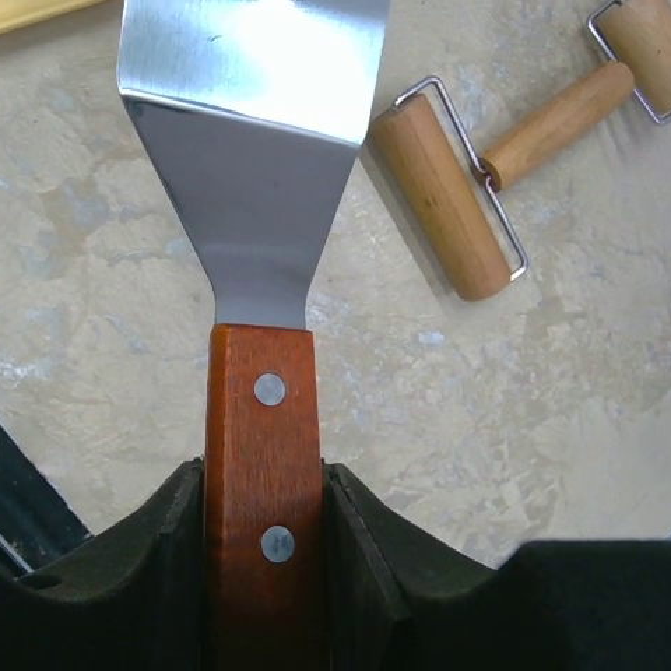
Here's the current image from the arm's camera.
Query: I'm about to grab the wooden roller at (408, 133). How wide is it? Use metres.
Result: 0.029 m.
Query: Report the longest visible dimension of the wooden roller at (408, 133). Use metres.
Result: 0.106 m.
Query: the depth at the wooden roller at (408, 133)? Use metres.
Result: 0.279 m.
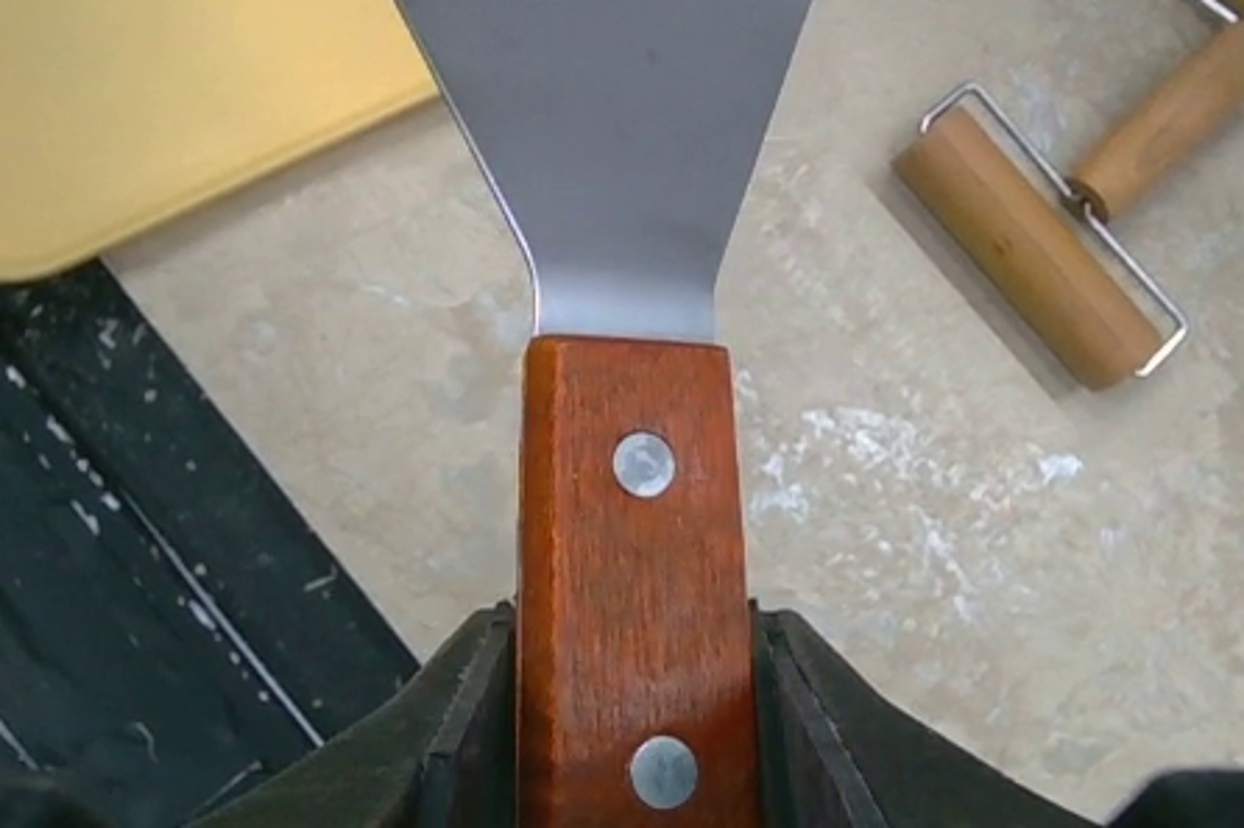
Query: the depth at the wooden roller at (1008, 227)? Use metres.
Result: 0.394 m.
